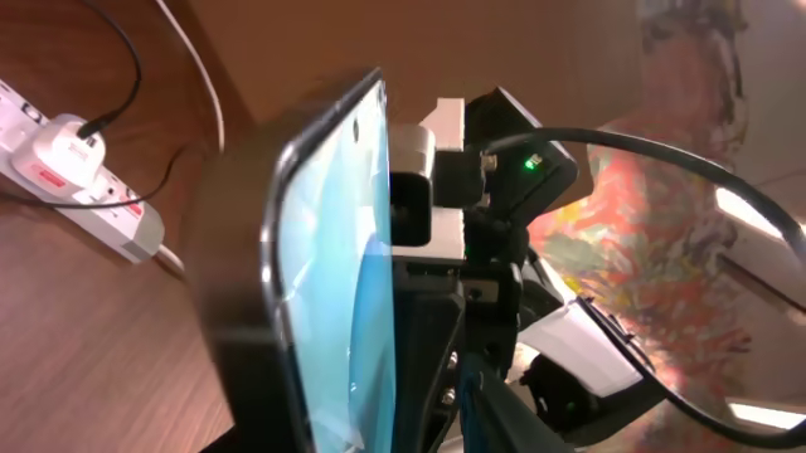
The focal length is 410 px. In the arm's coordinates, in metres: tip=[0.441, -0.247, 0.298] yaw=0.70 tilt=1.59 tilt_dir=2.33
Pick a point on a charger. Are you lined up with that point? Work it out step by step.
Charger: pixel (53, 149)
Spot straight below the gripper: left of the picture
Error right in the picture ~ -0.113 m (measured in the arm's xy plane; from this camera angle, the point appears right of the landing spot)
Error up in the picture ~ 0.242 m
Picture right, in the arm's axes = (cos(yaw), sin(yaw)) = (cos(0.70), sin(0.70)) = (0.765, 0.644)
Picture up, in the arm's axes = (-sin(yaw), cos(yaw)) = (-0.644, 0.765)
Move = error right * picture right + error up * picture up = -0.113 * (0.765, 0.644) + 0.242 * (-0.644, 0.765) = (-0.242, 0.112) m
Goal = tip + move = (0.441, -0.247) + (-0.242, 0.112) = (0.199, -0.135) m
Distance to move = sqrt((-0.242)**2 + 0.112**2) = 0.267 m
Lined up (within 0.02 m)? 0.267 >= 0.02, so no
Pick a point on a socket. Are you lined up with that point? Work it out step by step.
Socket: pixel (93, 200)
Spot straight below the gripper: left of the picture
Error right in the picture ~ -0.066 m (measured in the arm's xy plane; from this camera angle, the point appears right of the landing spot)
Error up in the picture ~ 0.278 m
Picture right, in the arm's axes = (cos(yaw), sin(yaw)) = (cos(0.70), sin(0.70)) = (0.765, 0.644)
Picture up, in the arm's axes = (-sin(yaw), cos(yaw)) = (-0.644, 0.765)
Move = error right * picture right + error up * picture up = -0.066 * (0.765, 0.644) + 0.278 * (-0.644, 0.765) = (-0.230, 0.170) m
Goal = tip + move = (0.441, -0.247) + (-0.230, 0.170) = (0.211, -0.077) m
Distance to move = sqrt((-0.230)**2 + 0.170**2) = 0.286 m
Lined up (within 0.02 m)? 0.286 >= 0.02, so no
